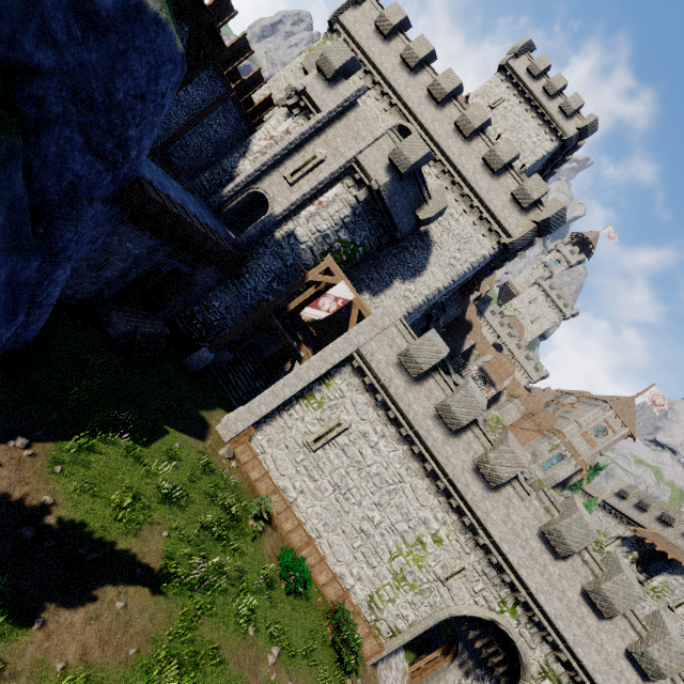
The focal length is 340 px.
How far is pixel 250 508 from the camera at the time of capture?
15578mm

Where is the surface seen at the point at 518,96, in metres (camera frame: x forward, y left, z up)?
(34.41, -17.79, 24.68)

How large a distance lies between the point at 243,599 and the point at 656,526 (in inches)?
1615

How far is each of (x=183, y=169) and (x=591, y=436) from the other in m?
63.1

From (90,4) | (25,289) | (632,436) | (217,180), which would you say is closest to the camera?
(90,4)

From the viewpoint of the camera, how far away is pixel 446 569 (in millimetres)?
16297

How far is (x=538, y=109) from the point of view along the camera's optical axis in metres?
34.0

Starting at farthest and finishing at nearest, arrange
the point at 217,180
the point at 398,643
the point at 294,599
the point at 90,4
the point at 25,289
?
1. the point at 217,180
2. the point at 398,643
3. the point at 294,599
4. the point at 25,289
5. the point at 90,4

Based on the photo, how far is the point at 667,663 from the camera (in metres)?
14.2

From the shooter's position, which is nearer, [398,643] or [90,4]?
[90,4]

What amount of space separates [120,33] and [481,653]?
26.8m

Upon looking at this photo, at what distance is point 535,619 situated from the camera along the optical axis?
15.4 meters

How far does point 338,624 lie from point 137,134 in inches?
803

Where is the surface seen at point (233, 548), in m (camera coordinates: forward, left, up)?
(13.45, 4.26, -8.13)

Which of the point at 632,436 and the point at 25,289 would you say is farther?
the point at 632,436

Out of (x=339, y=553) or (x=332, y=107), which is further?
(x=332, y=107)

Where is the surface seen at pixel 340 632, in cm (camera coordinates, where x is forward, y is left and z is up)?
(1516, 7, -1286)

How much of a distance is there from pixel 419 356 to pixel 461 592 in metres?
11.4

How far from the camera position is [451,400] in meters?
15.6

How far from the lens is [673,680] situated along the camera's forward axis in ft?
47.8

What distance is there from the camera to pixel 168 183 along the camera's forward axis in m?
14.8

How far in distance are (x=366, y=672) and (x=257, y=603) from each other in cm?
813

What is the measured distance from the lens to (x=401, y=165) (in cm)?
1833
